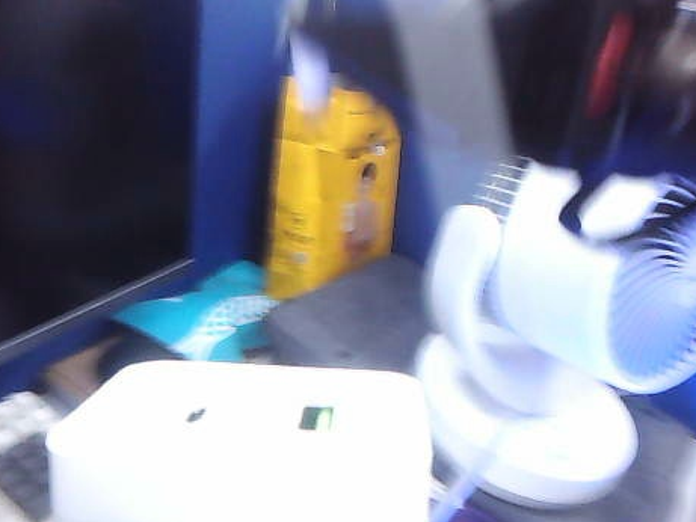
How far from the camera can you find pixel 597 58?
0.188m

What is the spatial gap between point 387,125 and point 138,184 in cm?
37.9

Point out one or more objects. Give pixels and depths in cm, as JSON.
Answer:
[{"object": "yellow bag", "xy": [335, 189], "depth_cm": 79.3}]

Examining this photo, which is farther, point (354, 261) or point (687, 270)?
point (354, 261)

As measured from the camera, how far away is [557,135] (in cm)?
19.5

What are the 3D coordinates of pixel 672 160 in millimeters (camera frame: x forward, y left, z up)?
(214, -98, 31)

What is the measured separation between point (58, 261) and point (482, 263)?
1.056 ft

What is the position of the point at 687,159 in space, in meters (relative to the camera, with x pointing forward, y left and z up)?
(0.215, -0.103, 0.031)

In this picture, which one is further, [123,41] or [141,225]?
[141,225]

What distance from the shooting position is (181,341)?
2.365ft

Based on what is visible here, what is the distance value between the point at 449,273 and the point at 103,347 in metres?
0.404

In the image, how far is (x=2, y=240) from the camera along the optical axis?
17.83 inches

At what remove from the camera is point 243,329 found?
0.761 m

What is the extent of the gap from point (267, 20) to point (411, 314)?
1.249 ft

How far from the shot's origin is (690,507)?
68.5cm

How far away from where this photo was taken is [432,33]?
200 mm

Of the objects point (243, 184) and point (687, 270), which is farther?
point (243, 184)

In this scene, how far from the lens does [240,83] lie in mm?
797
